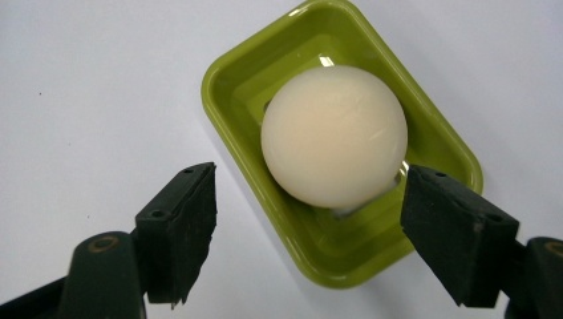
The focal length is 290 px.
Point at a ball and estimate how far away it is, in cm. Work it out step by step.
Location: (333, 136)
Edges: (264, 113), (403, 159)
Size in the image = √((403 − 264)² + (159 − 113)²) = 146 px
True size ≈ 6.5 cm
Depth = focal length × true size ÷ size in the image = 290 × 6.5 ÷ 146 = 12.9 cm
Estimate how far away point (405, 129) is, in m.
0.126
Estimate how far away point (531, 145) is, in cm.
15.6
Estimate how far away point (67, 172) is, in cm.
19.2
